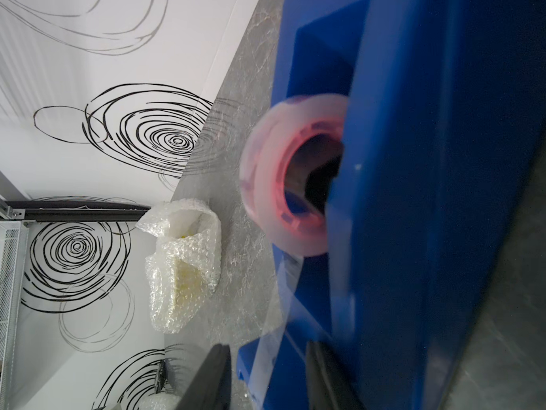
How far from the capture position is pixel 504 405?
0.089 meters

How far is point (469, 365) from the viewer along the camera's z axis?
0.098 metres

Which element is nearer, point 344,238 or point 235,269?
point 344,238

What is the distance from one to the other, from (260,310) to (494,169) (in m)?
0.211

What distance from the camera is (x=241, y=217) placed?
29.0 centimetres

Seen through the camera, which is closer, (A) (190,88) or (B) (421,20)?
(B) (421,20)

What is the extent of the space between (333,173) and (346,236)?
0.016 metres

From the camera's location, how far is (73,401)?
2.294 feet

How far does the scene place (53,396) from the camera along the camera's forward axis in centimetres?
68.4

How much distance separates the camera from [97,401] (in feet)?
2.364

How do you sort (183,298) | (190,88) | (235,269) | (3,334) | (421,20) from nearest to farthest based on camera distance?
1. (421,20)
2. (235,269)
3. (183,298)
4. (190,88)
5. (3,334)

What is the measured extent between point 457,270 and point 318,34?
0.079 metres

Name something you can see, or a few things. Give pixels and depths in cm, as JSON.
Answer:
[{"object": "tape dispenser", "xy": [430, 173], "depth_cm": 6.3}]

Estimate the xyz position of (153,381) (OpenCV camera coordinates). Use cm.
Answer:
(-36.0, 49.1, 78.9)

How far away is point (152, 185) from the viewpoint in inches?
29.84

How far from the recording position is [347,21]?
7.1 centimetres

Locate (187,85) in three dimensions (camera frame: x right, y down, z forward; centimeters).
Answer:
(-13.7, -17.9, 42.2)

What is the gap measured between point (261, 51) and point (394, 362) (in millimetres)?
257
